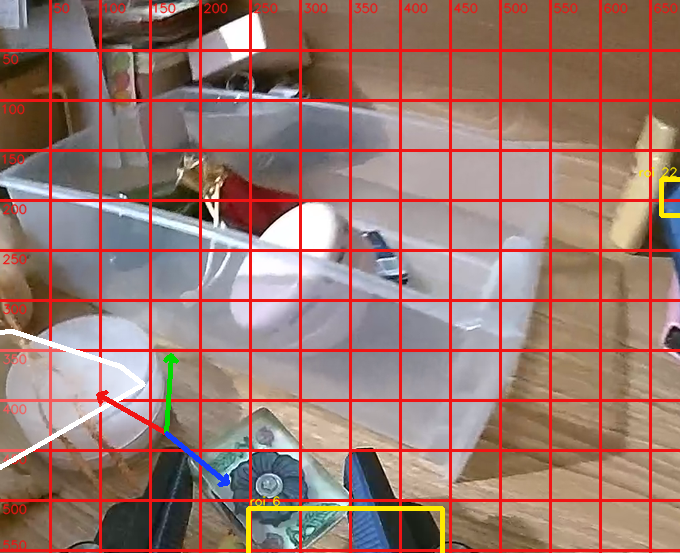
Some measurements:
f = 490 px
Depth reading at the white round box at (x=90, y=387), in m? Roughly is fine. 0.16
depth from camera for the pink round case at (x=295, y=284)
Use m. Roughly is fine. 0.16
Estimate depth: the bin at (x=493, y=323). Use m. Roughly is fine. 0.13
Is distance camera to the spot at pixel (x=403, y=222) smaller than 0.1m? no
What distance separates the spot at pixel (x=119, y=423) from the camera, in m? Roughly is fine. 0.16
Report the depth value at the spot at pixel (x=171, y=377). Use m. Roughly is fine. 0.21
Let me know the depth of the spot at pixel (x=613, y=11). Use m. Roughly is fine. 0.28
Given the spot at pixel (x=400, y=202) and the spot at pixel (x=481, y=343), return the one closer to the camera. spot at pixel (x=481, y=343)
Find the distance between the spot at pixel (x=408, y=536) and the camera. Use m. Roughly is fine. 0.08
